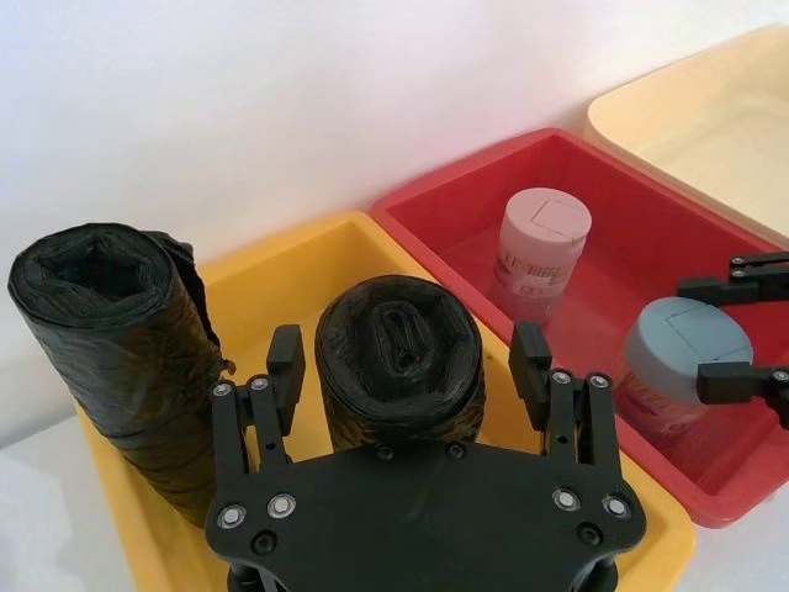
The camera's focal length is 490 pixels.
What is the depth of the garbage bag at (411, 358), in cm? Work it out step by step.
Physical span ~ 4.8 cm
Opposite edges: (317, 367), (482, 353)
Span in pixels = sqrt((482 - 317)**2 + (367 - 353)**2) = 166 px
Distance from the camera = focal length * physical span / span in pixels = 490 * 4.8 / 166 = 14.2 cm
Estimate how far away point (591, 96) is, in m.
0.410
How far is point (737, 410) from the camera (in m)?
0.292
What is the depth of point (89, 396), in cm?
14.9
